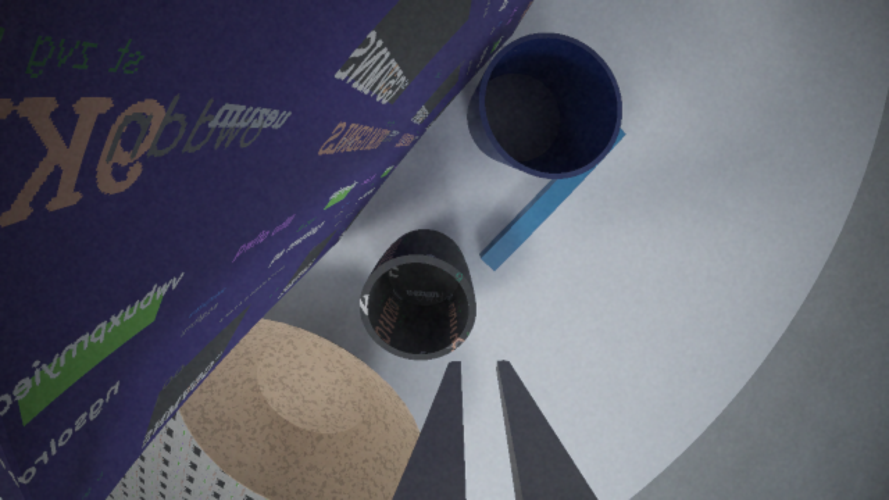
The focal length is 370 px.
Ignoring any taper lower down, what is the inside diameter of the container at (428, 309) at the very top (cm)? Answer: about 5.4 cm
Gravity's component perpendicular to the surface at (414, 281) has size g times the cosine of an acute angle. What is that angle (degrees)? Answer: about 0°
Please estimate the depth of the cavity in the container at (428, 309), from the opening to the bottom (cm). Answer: about 6.1 cm
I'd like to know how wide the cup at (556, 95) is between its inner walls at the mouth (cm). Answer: about 5.8 cm
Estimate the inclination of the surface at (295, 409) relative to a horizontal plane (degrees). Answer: about 0°
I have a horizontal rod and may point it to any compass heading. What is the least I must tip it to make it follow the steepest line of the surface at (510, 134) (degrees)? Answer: about 0°
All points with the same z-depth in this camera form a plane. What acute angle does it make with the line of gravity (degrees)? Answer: about 74°
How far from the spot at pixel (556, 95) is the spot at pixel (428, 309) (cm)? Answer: about 16.5 cm
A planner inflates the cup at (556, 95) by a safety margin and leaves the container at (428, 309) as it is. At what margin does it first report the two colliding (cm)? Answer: about 5.7 cm
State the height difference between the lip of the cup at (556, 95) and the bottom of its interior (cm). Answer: about 8.6 cm
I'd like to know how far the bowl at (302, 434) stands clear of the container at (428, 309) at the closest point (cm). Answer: about 1.8 cm
